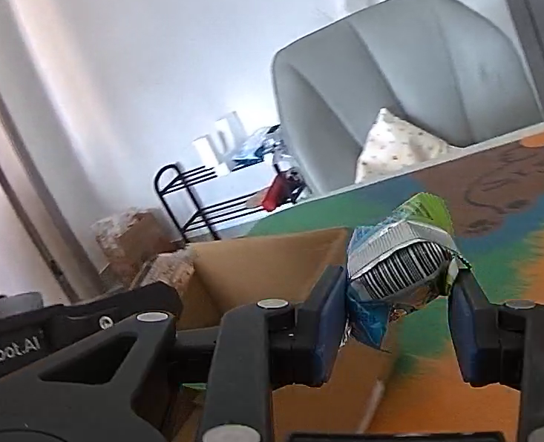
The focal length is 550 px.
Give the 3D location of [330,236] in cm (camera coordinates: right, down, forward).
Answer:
(3.5, 1.0, 33.7)

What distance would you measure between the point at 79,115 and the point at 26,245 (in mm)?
792

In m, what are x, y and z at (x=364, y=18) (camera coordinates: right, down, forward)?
(0.172, -0.395, 1.022)

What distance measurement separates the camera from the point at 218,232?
267.7 centimetres

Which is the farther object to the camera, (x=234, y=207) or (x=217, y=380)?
(x=234, y=207)

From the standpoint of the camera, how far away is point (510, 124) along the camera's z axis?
3.101 feet

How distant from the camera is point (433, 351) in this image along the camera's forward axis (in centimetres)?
35.0

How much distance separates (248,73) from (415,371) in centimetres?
200.7

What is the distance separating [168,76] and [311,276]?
7.121 feet

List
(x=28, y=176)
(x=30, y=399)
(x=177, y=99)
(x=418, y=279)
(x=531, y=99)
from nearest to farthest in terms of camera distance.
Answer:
(x=30, y=399) < (x=418, y=279) < (x=531, y=99) < (x=177, y=99) < (x=28, y=176)

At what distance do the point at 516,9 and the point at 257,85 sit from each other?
1.07 m

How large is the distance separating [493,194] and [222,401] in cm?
46.6

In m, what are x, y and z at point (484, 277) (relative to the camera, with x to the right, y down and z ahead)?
(0.155, 0.045, 0.388)

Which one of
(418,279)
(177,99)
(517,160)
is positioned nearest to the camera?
(418,279)

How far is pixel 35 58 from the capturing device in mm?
2620

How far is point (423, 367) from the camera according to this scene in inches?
13.43

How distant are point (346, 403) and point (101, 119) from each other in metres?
2.59

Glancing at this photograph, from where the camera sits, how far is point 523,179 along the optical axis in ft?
1.58

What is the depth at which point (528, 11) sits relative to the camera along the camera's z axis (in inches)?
66.58

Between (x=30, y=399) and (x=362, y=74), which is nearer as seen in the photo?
(x=30, y=399)

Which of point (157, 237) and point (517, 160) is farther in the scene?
point (157, 237)

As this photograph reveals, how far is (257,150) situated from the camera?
210.3cm

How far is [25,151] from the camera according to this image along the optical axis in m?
2.71
